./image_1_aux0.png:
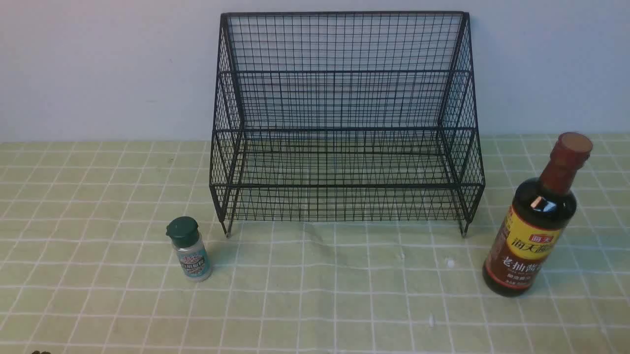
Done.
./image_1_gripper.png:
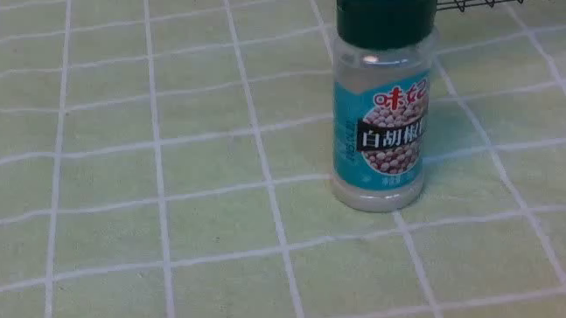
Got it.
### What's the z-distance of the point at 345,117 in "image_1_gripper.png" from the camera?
Approximately 31.1 cm

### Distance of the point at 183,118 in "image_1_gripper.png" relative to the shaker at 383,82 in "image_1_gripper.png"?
Approximately 12.8 cm

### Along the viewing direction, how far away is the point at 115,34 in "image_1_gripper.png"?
Approximately 45.4 cm

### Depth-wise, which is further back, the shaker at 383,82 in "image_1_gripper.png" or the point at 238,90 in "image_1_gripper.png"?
The point at 238,90 in "image_1_gripper.png"

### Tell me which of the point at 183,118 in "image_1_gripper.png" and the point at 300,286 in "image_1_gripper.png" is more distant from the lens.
The point at 183,118 in "image_1_gripper.png"

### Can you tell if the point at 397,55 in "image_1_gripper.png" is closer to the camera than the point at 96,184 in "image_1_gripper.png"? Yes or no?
Yes

